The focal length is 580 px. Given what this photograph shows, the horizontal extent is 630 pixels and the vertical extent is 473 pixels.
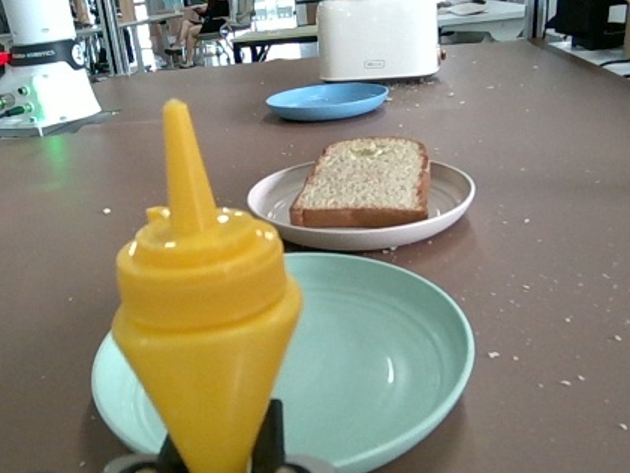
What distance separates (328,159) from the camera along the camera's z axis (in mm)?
567

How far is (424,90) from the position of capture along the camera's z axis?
3.453ft

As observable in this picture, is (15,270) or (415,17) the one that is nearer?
(15,270)

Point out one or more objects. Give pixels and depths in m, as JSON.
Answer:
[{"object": "plate", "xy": [436, 202], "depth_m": 0.518}, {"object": "slice", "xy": [364, 180], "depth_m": 0.522}, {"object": "yellow squeeze bottle", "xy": [205, 309], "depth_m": 0.105}]

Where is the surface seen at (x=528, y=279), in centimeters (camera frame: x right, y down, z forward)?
(14.4, 2.9, 40.2)

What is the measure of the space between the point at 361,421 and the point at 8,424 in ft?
0.608

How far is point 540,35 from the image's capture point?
152.5cm

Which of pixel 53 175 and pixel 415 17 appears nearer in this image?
pixel 53 175

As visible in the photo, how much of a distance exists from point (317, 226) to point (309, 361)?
0.188 m

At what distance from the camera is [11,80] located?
99.1 cm

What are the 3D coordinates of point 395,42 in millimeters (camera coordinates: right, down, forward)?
(149, -361, 1080)

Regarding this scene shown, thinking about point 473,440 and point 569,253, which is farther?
point 569,253

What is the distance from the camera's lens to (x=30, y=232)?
21.68 inches

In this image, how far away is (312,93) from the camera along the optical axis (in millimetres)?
1016

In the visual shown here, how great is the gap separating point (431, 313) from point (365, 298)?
4.7 centimetres

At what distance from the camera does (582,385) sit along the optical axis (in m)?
0.300

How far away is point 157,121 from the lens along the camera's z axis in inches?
38.94

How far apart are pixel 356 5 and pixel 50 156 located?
1.992 ft
